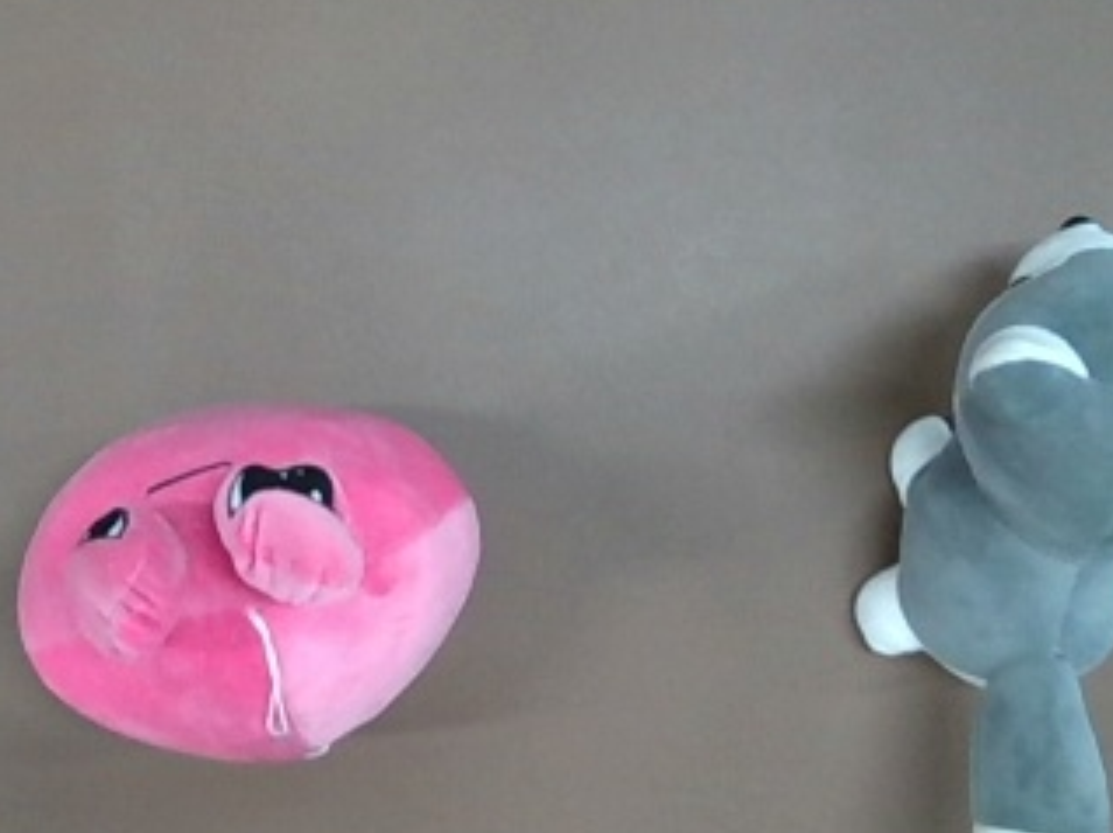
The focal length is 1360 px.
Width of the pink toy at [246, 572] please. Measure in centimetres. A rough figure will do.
~18 centimetres.
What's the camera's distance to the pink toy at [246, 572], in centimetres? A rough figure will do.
~47 centimetres.
